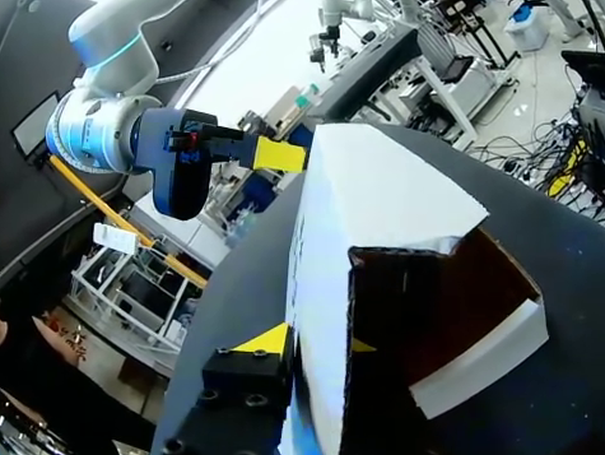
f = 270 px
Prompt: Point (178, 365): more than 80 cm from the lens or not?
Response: No

